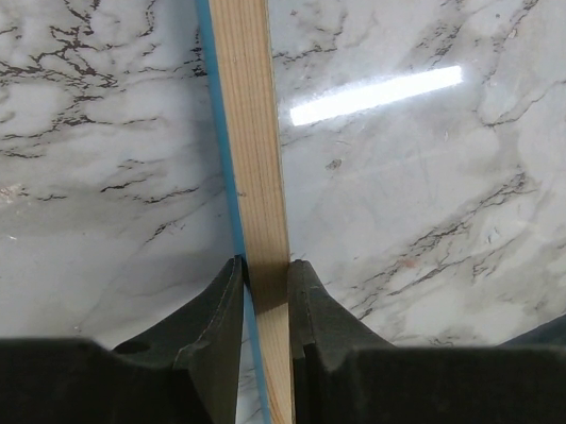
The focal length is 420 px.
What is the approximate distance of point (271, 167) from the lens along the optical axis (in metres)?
0.126

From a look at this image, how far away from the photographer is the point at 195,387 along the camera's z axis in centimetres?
5.3

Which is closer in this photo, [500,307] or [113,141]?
[113,141]

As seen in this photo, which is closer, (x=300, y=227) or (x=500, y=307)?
(x=300, y=227)

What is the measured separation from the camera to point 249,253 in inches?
5.32

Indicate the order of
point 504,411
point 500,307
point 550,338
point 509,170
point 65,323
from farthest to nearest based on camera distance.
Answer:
1. point 550,338
2. point 500,307
3. point 509,170
4. point 65,323
5. point 504,411

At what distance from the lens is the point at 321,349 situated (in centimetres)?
7.1

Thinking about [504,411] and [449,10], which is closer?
[504,411]

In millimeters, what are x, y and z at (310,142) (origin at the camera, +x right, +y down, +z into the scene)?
(10, -24, 148)

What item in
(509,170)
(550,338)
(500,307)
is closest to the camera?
(509,170)

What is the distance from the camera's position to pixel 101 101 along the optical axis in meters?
0.119

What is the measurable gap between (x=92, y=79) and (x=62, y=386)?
0.105 meters

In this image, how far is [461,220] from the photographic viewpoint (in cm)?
19.3

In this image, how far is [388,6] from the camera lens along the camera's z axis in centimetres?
13.8

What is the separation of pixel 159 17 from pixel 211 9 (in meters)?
0.019

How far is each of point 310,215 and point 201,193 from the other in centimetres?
4.3

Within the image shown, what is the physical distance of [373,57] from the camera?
0.143 meters

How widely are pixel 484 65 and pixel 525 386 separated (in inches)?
6.29

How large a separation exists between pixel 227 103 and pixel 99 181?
4.8 cm

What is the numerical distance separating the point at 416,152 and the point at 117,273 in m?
0.122

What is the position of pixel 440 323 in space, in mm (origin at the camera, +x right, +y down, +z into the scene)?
(85, 60, 222)

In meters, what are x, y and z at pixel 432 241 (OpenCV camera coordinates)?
(0.069, 0.014, 0.192)

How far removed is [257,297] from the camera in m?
0.142
